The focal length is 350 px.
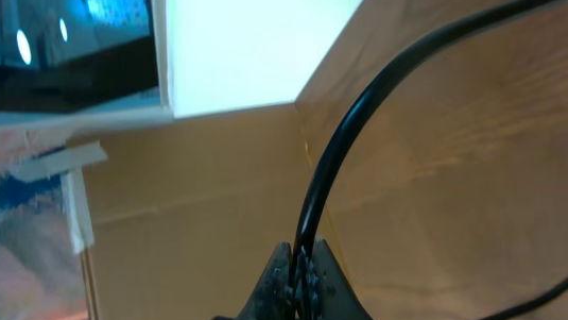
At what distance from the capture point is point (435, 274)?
0.604m

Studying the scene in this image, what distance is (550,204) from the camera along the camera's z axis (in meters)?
0.396

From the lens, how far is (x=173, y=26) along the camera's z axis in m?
0.603

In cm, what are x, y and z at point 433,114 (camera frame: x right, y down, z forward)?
(23.7, -7.2, 53.6)

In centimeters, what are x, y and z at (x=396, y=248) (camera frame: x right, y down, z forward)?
(22.8, 17.8, 69.6)

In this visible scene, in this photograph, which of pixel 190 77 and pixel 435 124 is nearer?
pixel 435 124

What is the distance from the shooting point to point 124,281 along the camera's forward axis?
78.5 centimetres

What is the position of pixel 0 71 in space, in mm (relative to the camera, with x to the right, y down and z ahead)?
(-556, -173, 679)

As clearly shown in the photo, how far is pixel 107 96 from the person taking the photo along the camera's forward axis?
0.844m

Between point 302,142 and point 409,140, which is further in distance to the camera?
point 302,142

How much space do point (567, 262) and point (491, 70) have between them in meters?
0.246

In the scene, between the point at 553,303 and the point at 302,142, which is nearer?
the point at 553,303

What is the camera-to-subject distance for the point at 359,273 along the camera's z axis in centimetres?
86.5

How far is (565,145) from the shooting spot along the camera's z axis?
0.368 metres

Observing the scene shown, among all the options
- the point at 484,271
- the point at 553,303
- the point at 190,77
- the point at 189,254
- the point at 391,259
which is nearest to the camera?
the point at 553,303

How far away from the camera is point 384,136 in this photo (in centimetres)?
66.2

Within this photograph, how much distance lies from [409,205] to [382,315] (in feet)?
1.036

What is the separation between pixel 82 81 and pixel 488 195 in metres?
0.821

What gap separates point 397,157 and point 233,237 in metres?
0.459

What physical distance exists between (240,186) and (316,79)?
344 mm

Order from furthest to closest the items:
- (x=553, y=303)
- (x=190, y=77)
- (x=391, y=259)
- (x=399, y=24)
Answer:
(x=190, y=77) > (x=391, y=259) > (x=399, y=24) > (x=553, y=303)

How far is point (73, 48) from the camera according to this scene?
0.660 m

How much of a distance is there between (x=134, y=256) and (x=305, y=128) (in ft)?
1.801
